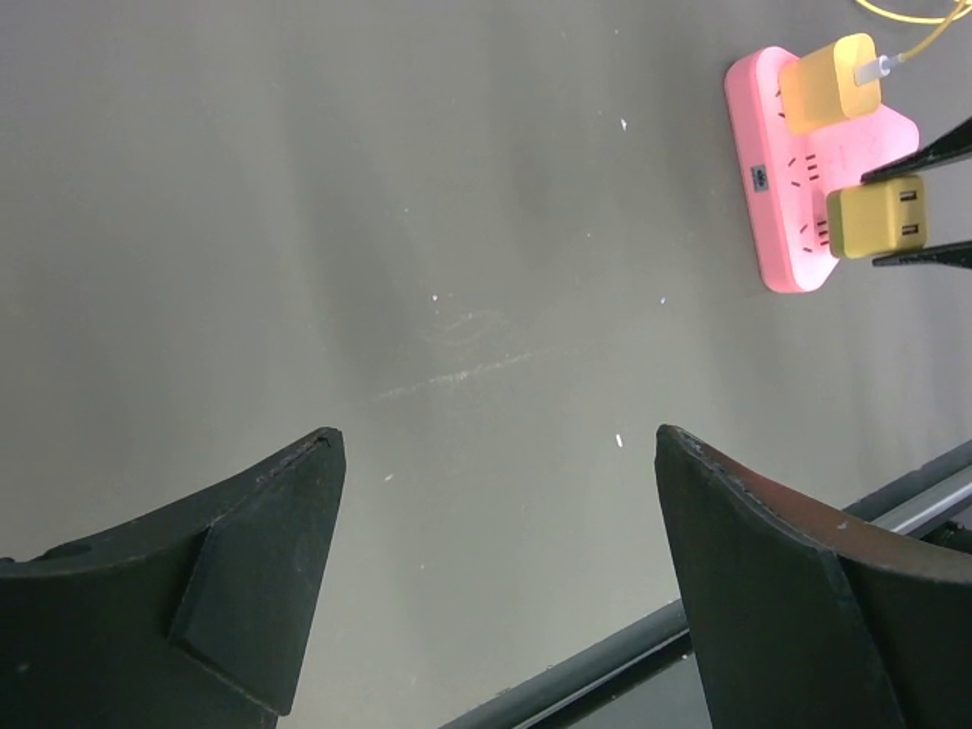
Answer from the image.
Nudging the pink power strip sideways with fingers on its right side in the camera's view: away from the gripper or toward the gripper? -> toward the gripper
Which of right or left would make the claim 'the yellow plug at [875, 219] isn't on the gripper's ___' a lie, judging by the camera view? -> right
